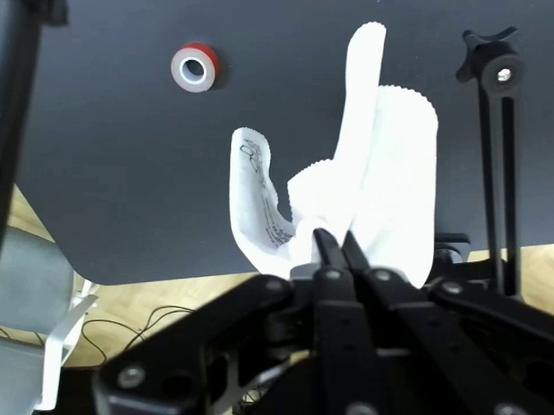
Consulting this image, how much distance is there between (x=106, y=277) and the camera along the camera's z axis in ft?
2.519

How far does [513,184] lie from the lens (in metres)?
0.326

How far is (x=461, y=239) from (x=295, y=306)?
58.6cm

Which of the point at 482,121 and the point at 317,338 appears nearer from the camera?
the point at 317,338

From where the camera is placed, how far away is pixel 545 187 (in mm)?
577

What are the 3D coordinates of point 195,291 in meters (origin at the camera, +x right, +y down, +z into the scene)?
(-0.385, 0.401, 1.986)

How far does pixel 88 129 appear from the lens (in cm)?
58.0

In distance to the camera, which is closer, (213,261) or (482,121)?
(482,121)

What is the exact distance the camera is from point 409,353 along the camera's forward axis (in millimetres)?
97

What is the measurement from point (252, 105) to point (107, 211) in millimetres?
306

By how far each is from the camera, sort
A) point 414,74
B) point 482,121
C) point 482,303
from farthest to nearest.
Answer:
point 414,74 > point 482,121 > point 482,303

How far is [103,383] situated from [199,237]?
2.002 feet

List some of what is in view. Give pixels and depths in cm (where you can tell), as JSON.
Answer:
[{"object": "tape", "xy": [182, 64], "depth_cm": 48.8}, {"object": "cloth", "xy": [397, 173]}, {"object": "black stand", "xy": [508, 167], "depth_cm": 32.1}]

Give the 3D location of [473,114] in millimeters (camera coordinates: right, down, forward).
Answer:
(236, -112, 522)

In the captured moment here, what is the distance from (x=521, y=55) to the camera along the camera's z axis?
18.81 inches

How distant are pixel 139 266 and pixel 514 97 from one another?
634 mm

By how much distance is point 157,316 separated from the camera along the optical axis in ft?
6.983

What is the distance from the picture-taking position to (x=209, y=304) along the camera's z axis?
0.110 metres
